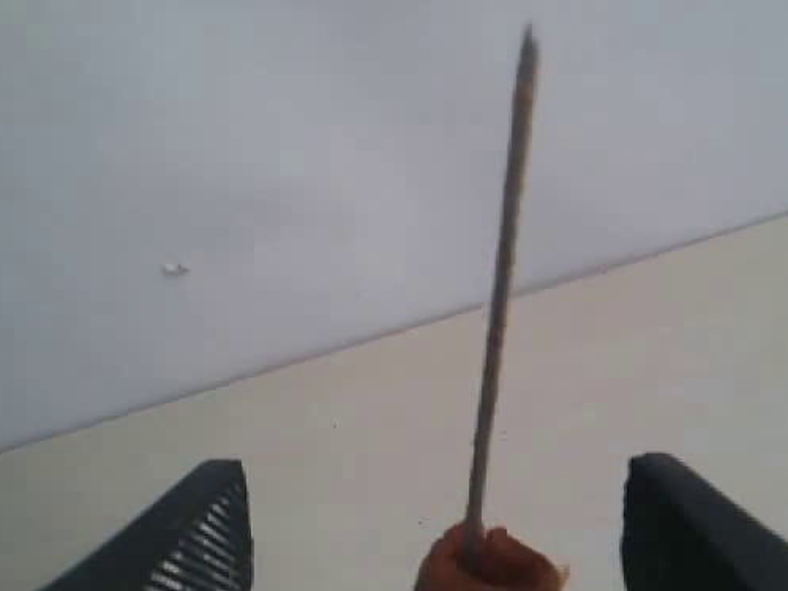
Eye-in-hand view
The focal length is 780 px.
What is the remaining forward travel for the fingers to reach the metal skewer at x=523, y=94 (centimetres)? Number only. 28.7
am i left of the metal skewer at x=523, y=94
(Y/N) Y.
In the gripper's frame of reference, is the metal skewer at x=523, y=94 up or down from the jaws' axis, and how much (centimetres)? up 3.4
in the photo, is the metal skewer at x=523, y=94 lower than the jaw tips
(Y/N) N.
